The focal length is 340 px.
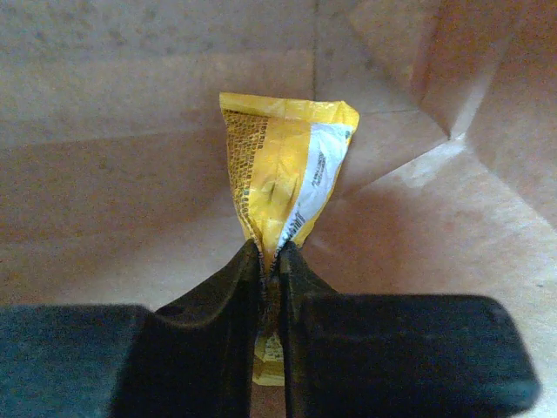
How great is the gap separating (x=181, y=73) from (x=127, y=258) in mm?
114

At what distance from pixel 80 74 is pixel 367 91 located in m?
0.181

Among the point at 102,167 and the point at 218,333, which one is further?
the point at 102,167

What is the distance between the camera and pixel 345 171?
21.6cm

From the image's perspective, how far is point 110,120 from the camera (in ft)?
0.639

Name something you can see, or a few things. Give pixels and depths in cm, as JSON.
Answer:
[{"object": "yellow snack packet", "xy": [287, 165], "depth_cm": 14.0}, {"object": "brown kraft wall", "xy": [113, 139], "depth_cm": 19.2}]

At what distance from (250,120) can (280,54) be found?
0.095 m

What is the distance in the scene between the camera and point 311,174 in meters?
0.142

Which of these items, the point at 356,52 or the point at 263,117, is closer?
the point at 263,117

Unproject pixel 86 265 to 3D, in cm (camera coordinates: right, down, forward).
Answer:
(-10.1, 3.0, 17.2)

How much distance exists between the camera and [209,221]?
0.626ft

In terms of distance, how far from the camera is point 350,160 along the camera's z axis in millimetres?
219

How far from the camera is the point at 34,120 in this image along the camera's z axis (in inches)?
7.31

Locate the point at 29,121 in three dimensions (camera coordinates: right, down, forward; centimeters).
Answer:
(-14.0, -4.6, 18.5)

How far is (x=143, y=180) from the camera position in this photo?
0.622 ft

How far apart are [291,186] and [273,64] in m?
0.121

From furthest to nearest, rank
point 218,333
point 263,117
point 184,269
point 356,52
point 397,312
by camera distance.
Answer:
1. point 356,52
2. point 184,269
3. point 263,117
4. point 218,333
5. point 397,312

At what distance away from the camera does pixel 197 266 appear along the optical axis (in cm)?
18.3
